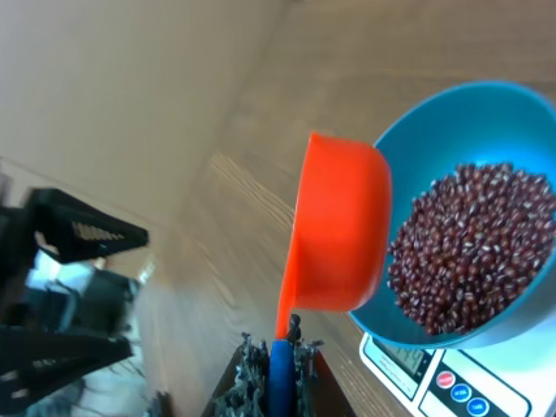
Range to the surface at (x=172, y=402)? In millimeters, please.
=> 662 millimeters
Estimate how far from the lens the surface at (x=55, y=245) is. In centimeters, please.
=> 32.5 centimeters
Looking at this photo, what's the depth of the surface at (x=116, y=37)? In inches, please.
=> 33.3 inches
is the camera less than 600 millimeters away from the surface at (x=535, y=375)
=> yes
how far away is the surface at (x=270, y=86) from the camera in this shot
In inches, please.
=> 34.0 inches
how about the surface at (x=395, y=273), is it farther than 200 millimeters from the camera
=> yes
